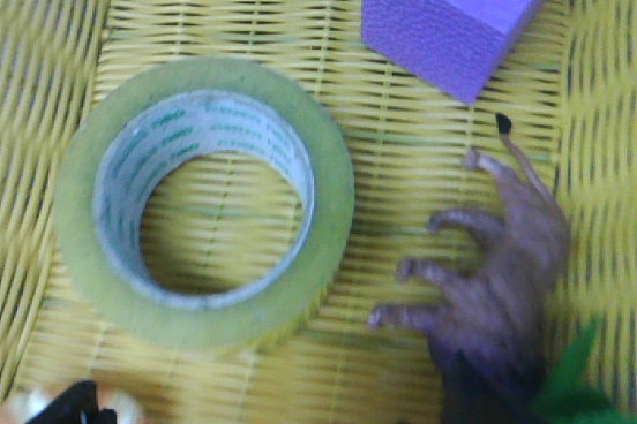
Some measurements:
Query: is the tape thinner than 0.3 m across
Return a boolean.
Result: True
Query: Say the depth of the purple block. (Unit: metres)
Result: 0.223 m
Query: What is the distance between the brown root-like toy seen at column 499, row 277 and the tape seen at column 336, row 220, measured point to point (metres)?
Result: 0.066 m
